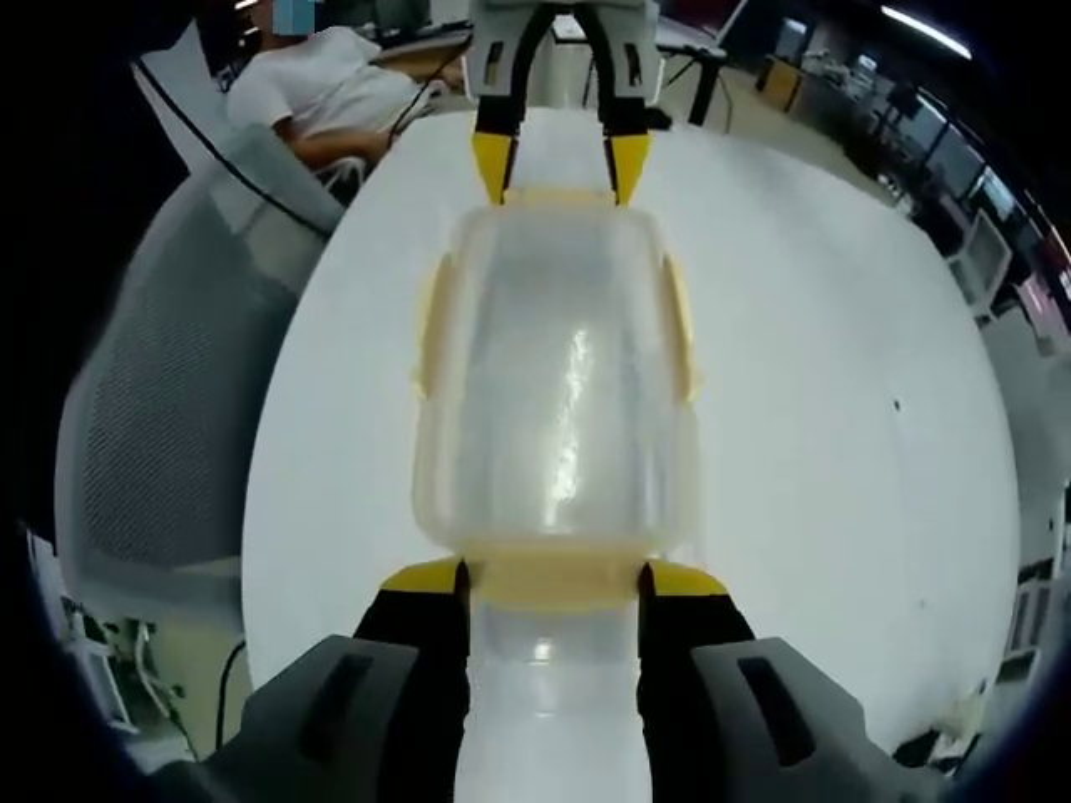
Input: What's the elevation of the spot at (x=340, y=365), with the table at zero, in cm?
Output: It's 0.0 cm up.
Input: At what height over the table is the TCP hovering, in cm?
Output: I'd estimate 6.7 cm.
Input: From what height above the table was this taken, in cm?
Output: The camera is at 20.6 cm.
